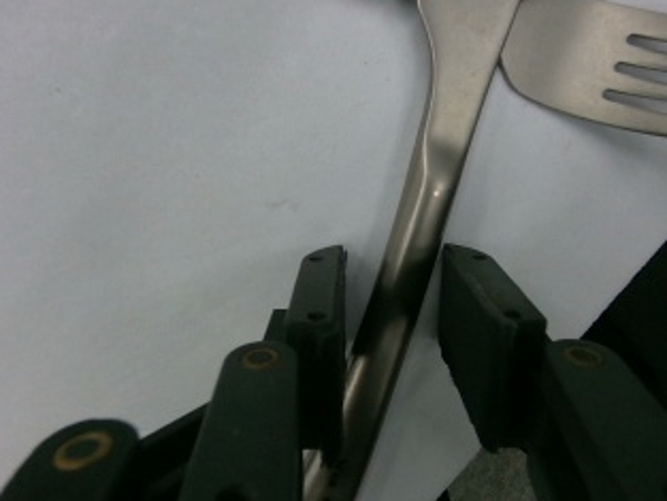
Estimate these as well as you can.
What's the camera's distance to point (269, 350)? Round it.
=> I'd say 7 centimeters.
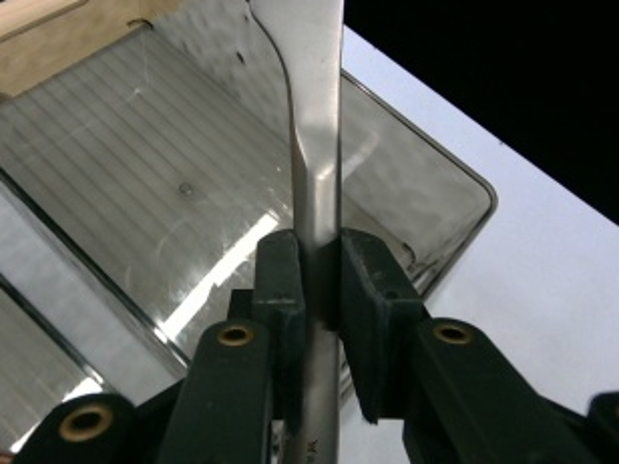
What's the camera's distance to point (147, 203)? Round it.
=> I'd say 25 centimeters.
